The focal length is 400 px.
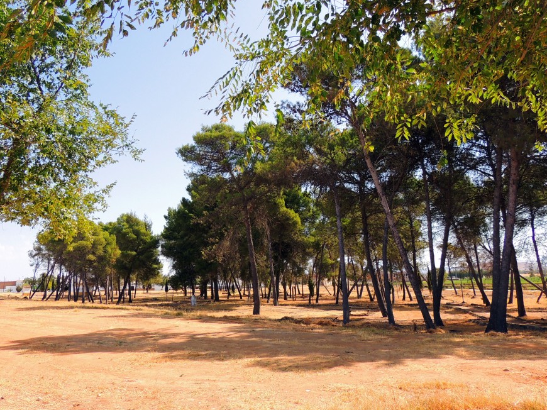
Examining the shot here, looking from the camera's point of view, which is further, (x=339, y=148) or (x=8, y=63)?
(x=339, y=148)

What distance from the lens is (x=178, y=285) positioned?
46670 millimetres

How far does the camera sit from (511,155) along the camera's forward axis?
14.9 meters

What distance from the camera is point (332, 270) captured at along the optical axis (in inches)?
1806

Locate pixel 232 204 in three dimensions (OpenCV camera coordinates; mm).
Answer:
(-2539, -61, 24766)

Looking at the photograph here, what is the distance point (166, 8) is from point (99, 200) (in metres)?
4.23

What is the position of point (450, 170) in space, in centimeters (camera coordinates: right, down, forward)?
(792, -154, 1833)

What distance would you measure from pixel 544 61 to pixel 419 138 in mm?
14498

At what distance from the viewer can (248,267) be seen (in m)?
42.7

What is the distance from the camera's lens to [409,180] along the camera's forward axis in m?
20.4

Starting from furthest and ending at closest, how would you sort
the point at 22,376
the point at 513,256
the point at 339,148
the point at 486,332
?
the point at 513,256 > the point at 339,148 > the point at 486,332 > the point at 22,376

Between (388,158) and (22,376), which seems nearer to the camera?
(22,376)

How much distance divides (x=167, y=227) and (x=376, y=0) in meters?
42.7

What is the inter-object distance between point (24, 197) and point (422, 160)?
15614 millimetres

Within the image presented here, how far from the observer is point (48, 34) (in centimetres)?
229

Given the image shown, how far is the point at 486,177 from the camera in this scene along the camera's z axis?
68.3ft

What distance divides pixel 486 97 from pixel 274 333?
13167mm

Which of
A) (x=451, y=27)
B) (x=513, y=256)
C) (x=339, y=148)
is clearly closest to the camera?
(x=451, y=27)

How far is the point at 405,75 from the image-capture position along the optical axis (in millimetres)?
4078

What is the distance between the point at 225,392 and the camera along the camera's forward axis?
6843 millimetres

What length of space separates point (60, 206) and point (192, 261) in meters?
35.9

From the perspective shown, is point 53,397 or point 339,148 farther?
point 339,148

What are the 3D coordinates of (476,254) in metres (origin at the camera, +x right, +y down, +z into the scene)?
(17.73, 4.36, 36.00)
